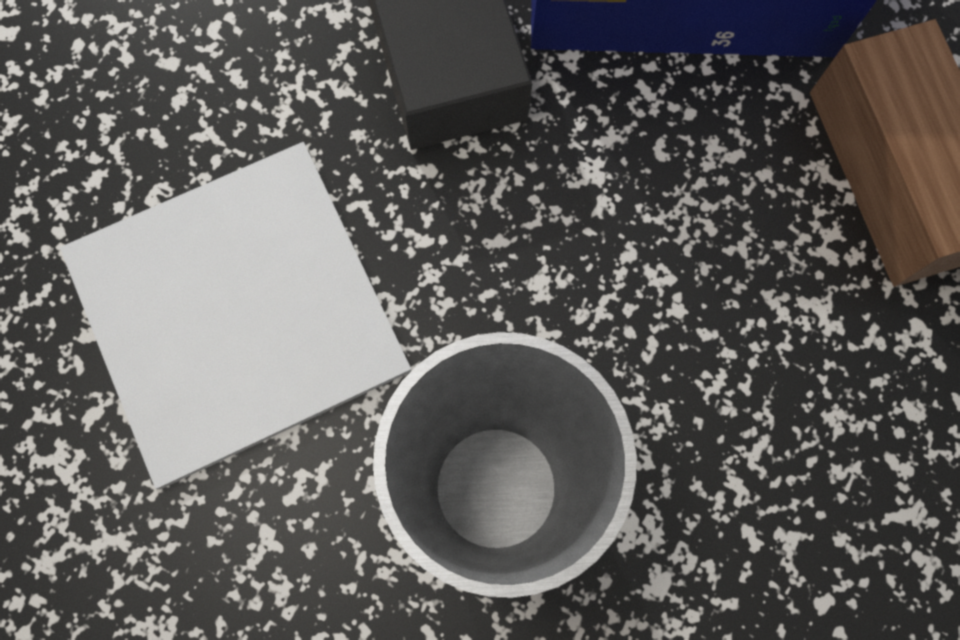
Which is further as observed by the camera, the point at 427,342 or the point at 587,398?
the point at 427,342

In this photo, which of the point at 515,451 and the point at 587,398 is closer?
the point at 587,398

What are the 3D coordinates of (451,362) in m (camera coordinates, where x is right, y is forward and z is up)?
(-0.008, 0.265, -0.012)

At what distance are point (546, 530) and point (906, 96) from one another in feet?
0.679

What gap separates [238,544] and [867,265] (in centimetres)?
26.4

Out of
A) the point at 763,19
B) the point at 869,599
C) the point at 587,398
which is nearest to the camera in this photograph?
the point at 587,398

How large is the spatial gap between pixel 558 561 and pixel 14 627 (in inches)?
8.20

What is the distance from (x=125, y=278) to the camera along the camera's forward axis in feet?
1.208

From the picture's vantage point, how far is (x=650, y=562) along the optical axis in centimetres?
34.9

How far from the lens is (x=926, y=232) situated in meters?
0.341

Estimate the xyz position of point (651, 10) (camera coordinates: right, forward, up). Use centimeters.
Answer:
(6.6, 36.8, 11.9)

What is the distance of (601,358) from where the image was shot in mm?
367

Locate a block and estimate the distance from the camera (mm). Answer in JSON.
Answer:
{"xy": [899, 144], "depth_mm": 349}

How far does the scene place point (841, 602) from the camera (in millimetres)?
346

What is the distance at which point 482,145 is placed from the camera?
388 millimetres

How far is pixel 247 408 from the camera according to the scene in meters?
0.356

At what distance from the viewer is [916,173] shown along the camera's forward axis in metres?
0.346

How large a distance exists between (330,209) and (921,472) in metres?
0.246
